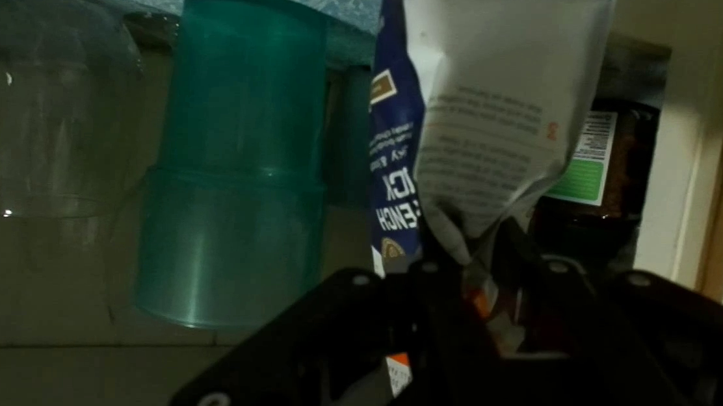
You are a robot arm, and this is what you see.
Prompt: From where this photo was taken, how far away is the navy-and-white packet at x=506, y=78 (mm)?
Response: 131 mm.

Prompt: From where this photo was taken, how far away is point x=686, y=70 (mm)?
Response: 185 mm.

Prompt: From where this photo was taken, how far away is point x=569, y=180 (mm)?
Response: 357 mm.

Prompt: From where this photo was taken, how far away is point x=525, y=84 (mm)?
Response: 132 mm.

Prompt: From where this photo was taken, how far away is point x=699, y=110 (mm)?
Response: 177 mm.

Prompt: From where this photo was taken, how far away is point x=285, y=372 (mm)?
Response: 90 mm.

